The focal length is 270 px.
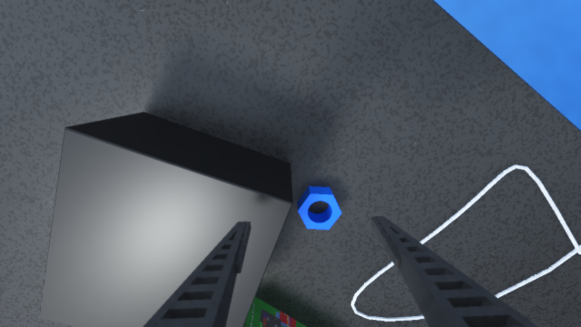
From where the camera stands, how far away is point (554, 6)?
2.686 feet

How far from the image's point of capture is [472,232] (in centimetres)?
25.1

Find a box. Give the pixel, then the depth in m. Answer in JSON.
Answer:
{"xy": [153, 218], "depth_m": 0.152}

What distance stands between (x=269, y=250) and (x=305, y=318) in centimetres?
16.2

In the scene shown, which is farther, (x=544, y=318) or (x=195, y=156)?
(x=544, y=318)

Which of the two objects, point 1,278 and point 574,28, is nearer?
point 1,278

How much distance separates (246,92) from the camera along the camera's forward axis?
212 millimetres

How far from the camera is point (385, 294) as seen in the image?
26.9 centimetres

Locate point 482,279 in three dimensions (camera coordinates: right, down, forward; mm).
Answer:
(190, 115, 266)

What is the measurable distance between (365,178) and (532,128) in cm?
14.3

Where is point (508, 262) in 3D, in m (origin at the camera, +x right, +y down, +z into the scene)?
(0.212, 0.096, 0.261)

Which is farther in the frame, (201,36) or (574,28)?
(574,28)

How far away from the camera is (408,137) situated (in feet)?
0.73

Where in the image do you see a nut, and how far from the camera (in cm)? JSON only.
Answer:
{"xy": [322, 217], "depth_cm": 23.4}

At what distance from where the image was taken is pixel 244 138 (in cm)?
22.2

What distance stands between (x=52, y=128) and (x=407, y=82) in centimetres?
28.7

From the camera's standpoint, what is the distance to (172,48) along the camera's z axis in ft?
0.66

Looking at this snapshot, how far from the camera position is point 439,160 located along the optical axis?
0.755 feet

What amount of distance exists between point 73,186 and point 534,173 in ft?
1.13
